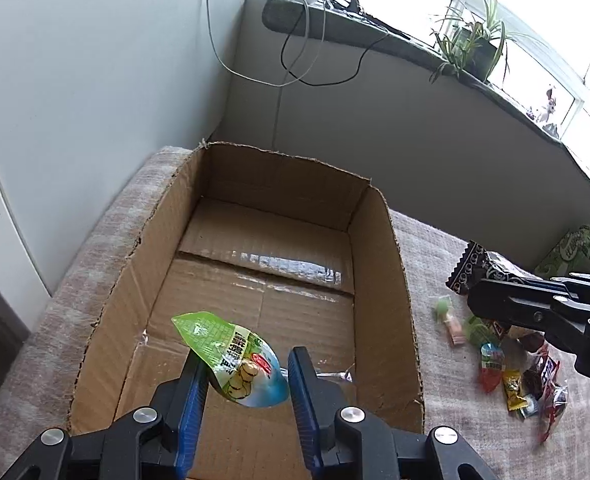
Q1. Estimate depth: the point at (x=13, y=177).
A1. 129 millimetres

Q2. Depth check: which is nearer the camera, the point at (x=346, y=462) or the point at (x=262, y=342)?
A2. the point at (x=346, y=462)

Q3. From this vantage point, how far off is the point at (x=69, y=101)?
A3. 164 millimetres

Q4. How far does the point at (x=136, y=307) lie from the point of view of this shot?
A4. 170 millimetres

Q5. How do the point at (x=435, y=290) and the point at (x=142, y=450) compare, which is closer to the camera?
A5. the point at (x=142, y=450)

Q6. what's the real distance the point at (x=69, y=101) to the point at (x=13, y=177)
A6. 71 millimetres

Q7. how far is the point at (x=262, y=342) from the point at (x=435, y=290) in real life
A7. 254 millimetres

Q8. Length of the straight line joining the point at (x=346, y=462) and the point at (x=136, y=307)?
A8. 155 millimetres

